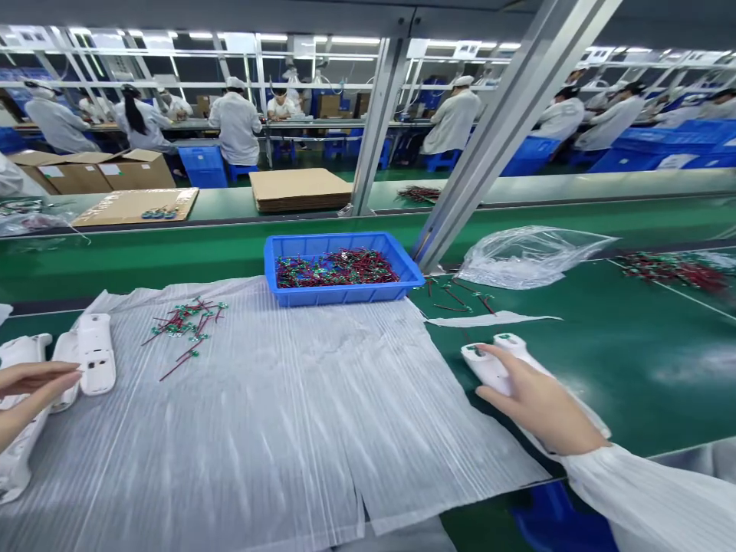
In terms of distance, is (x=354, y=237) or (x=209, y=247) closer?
(x=354, y=237)

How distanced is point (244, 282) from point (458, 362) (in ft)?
1.187

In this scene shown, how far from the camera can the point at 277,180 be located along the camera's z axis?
29.79 inches

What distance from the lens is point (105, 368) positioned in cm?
23.2

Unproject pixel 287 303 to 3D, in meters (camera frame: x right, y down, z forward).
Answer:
(-0.134, 0.062, 0.385)

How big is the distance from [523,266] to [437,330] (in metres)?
0.269

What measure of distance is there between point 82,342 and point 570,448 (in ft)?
1.820

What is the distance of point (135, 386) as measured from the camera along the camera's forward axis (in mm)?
237

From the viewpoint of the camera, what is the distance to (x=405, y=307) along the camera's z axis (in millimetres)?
440

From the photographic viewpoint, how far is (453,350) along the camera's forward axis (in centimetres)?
39.2

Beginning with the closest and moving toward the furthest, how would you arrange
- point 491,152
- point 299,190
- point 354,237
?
point 491,152
point 354,237
point 299,190

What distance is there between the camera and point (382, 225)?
774 mm

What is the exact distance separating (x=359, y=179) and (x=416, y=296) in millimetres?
435

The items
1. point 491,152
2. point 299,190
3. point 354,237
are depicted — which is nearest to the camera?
point 491,152

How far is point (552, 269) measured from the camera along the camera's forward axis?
0.524 metres

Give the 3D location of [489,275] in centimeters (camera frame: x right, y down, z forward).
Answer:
(22.2, -0.1, 55.4)

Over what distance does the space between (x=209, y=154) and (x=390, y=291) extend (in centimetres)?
288.9

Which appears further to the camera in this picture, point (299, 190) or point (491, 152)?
point (299, 190)

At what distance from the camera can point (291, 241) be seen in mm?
444

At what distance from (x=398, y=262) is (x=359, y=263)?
0.071 metres

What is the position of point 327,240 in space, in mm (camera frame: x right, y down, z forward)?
(-80, -94, 474)

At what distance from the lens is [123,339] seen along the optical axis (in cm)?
27.4
